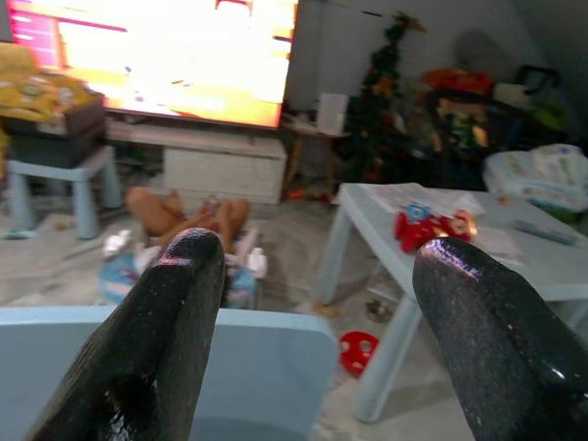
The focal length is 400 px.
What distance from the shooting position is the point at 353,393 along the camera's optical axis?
1.092 metres

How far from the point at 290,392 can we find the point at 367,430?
2.281 feet

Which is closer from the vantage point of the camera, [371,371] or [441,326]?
[441,326]

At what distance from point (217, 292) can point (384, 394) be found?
3.288ft

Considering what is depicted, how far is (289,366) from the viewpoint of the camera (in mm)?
424

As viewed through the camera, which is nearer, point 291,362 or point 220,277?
point 220,277

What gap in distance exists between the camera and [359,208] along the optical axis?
1.085m

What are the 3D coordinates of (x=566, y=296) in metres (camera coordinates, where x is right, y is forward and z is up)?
(0.644, 0.929, -0.180)

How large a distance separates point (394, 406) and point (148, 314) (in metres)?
1.167

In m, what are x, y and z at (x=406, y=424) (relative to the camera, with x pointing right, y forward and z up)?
(0.297, 1.037, -0.537)

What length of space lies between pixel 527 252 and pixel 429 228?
323 mm

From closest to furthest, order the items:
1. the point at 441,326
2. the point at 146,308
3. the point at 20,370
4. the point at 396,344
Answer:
the point at 146,308 < the point at 441,326 < the point at 20,370 < the point at 396,344

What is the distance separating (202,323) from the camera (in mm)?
79

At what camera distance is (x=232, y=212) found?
1.257 metres

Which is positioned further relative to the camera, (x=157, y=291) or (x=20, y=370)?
(x=20, y=370)

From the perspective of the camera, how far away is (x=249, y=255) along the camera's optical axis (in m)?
1.079

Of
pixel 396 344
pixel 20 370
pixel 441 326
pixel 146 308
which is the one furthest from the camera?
pixel 396 344

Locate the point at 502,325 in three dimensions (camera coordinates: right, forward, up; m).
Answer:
(0.035, 0.067, -0.018)

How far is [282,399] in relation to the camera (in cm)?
43.4

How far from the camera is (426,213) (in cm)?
96.8

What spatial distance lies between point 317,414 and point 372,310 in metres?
0.994

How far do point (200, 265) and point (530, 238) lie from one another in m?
1.234

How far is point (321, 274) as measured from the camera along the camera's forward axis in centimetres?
135.3
